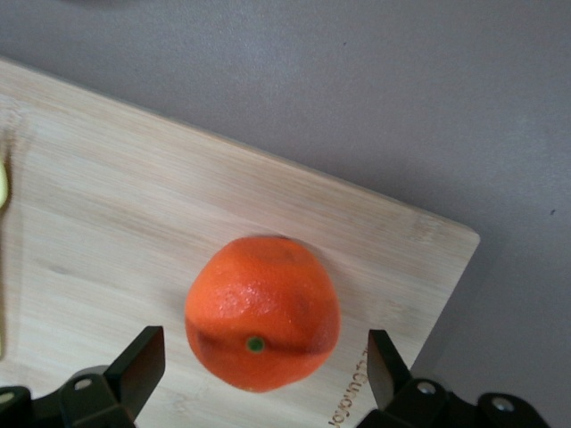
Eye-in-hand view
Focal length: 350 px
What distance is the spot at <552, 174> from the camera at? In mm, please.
192 mm
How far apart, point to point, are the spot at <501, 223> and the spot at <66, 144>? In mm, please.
251 mm
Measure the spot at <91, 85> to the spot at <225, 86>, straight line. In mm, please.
75 mm
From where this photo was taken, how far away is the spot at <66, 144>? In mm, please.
188 mm
